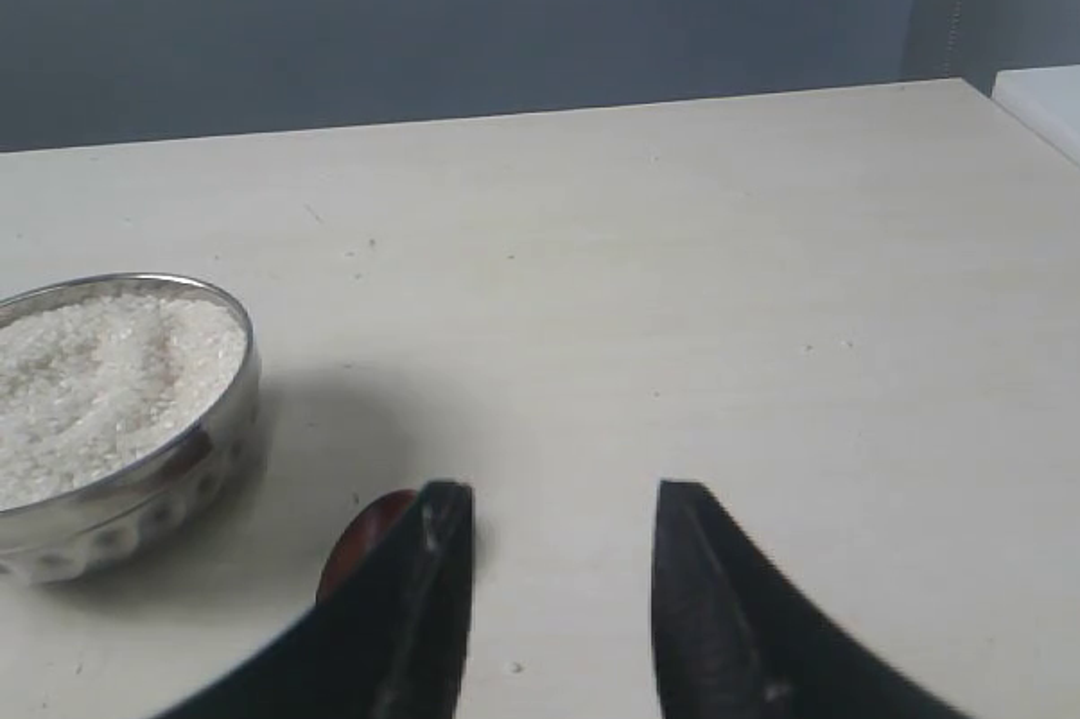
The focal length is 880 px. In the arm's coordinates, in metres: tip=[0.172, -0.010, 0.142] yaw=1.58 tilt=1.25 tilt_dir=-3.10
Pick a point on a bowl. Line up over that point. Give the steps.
Bowl: pixel (124, 422)
Where the gripper would land: below the picture
Error right in the picture: about -0.168 m
Error up in the picture: about 0.152 m
Picture right, in the arm's axes = (cos(yaw), sin(yaw)) = (cos(1.58), sin(1.58)) = (-0.009, 1.000)
Picture up, in the arm's axes = (-sin(yaw), cos(yaw)) = (-1.000, -0.009)
Move = error right * picture right + error up * picture up = -0.168 * (-0.009, 1.000) + 0.152 * (-1.000, -0.009) = (-0.150, -0.169) m
New position = tip + move = (0.172, -0.010) + (-0.150, -0.169) = (0.022, -0.179) m
Distance to move = sqrt((-0.150)^2 + (-0.169)^2) = 0.226 m
Already lined up (within 0.02 m)? 0.226 >= 0.02, so no
